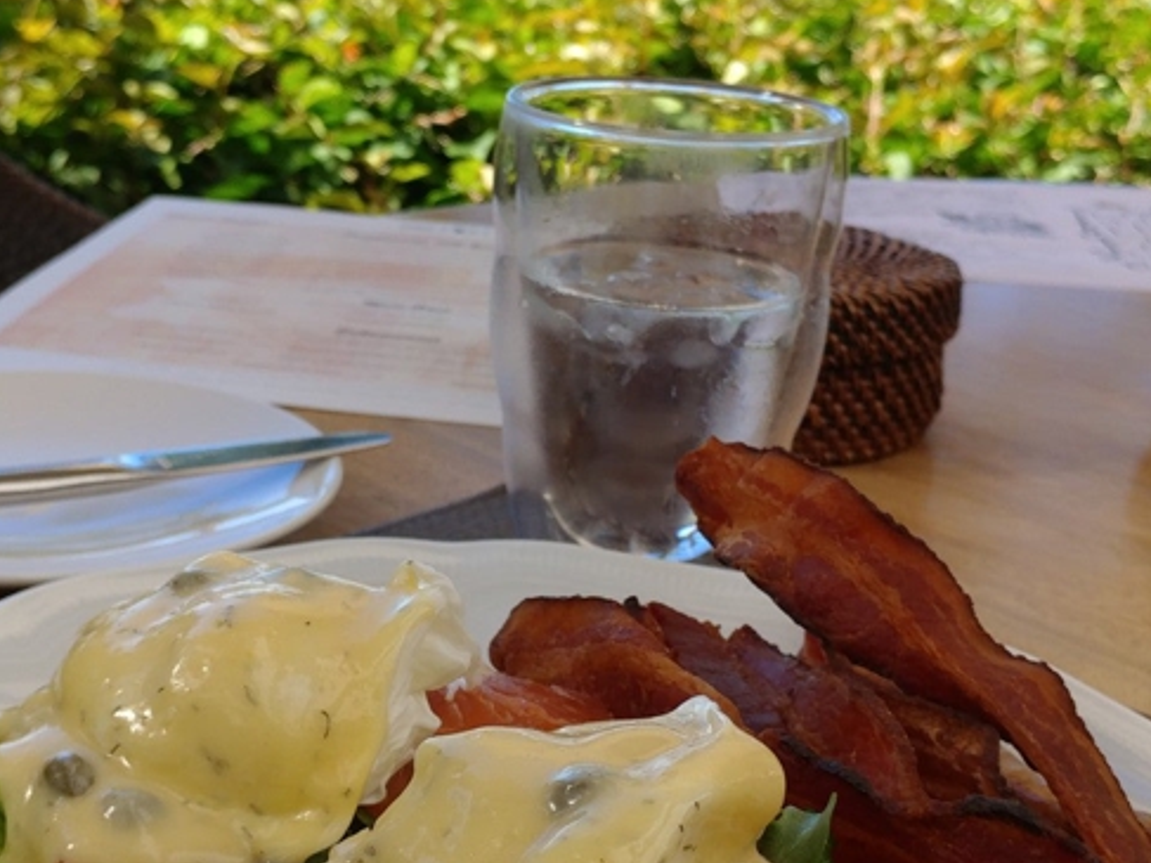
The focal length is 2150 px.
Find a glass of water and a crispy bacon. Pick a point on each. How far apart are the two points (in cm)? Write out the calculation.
Glass of water: at (653, 292), depth ≈ 54.2 cm
Crispy bacon: at (596, 656), depth ≈ 46.5 cm
Gap in the image plane ≈ 8.3 cm
Depth gap = 54.2 - 46.5 = 7.7 cm
Distance = √(gap in the image plane² + depth gap²) = √(8.3² + 7.7²) = 11.3 cm
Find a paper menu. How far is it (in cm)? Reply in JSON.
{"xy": [256, 310], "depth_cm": 71.5}
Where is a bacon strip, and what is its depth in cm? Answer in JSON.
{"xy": [802, 708], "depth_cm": 45.5}
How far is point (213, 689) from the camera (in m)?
0.42
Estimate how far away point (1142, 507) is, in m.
0.63
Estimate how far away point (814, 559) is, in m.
0.47
